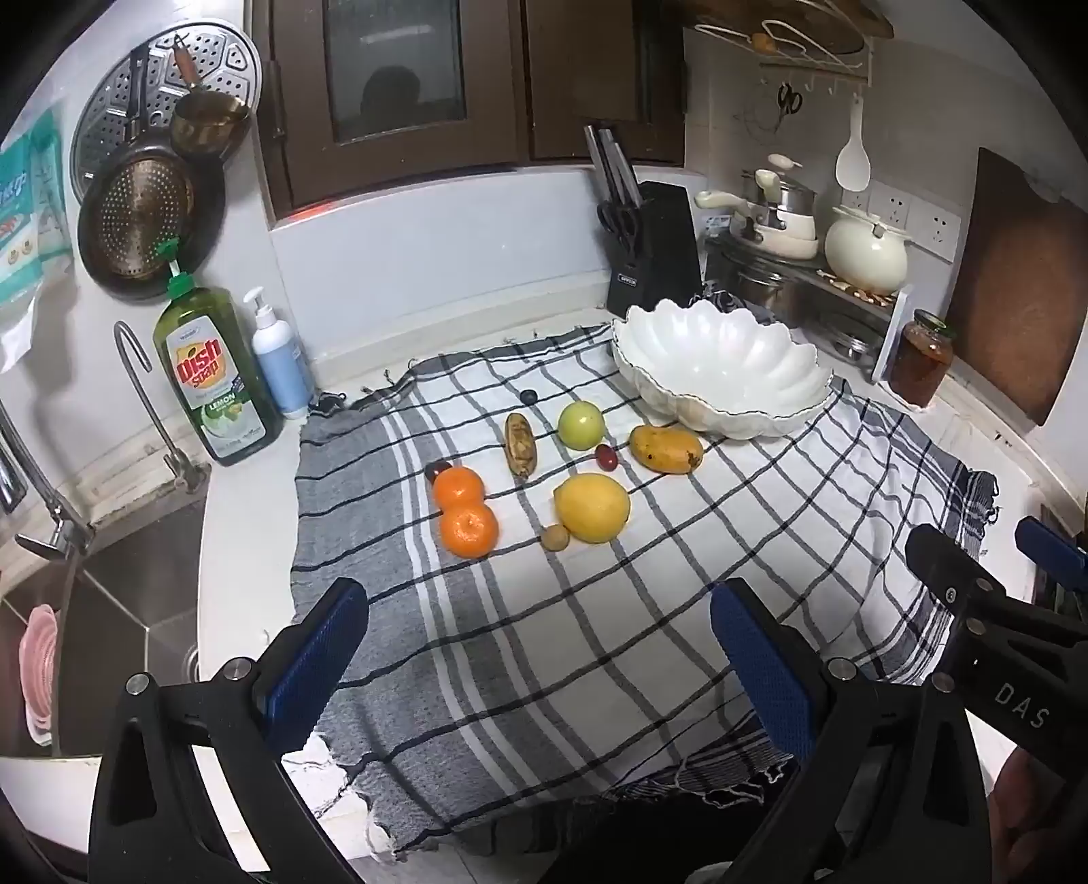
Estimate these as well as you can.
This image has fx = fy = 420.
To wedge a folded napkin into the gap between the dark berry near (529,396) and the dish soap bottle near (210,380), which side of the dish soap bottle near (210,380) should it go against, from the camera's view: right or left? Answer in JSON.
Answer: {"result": "right"}
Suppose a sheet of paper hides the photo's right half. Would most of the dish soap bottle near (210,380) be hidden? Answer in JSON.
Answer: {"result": "no"}
